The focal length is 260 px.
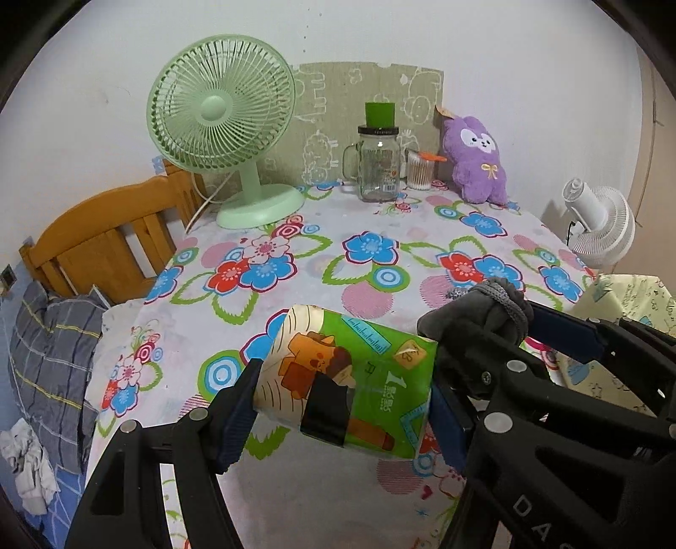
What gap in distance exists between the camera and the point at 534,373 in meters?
0.06

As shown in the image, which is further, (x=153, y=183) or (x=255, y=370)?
(x=153, y=183)

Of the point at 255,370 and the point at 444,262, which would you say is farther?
the point at 444,262

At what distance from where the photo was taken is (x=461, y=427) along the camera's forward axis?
6.5 centimetres

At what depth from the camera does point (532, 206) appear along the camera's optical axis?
2.066 ft

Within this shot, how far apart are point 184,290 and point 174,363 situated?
117 millimetres

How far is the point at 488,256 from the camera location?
0.32 m

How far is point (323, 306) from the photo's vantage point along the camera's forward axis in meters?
0.27

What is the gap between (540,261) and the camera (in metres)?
0.31

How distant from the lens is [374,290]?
281 mm

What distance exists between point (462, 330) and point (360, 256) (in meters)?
0.24

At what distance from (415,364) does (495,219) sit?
0.43 m

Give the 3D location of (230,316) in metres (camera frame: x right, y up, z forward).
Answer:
(-0.120, -0.022, 0.264)

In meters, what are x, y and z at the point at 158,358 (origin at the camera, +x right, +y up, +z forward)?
(-0.193, -0.067, 0.221)

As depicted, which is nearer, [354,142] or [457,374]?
[457,374]

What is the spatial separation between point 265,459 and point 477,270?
0.31 metres

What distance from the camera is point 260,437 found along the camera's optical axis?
16.9cm

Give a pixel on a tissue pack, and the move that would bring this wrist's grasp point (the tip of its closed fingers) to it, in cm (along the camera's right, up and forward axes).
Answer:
(351, 380), offset (0.5, 0.0, -3.0)
